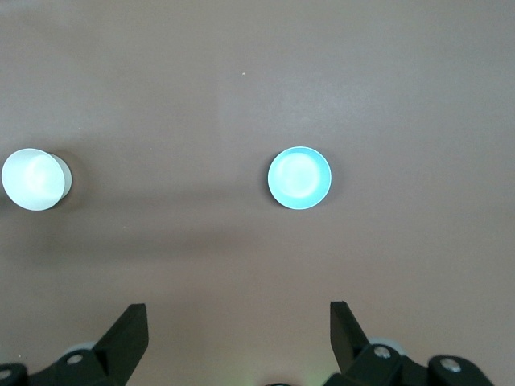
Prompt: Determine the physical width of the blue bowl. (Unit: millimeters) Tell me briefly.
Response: Just about 122mm.

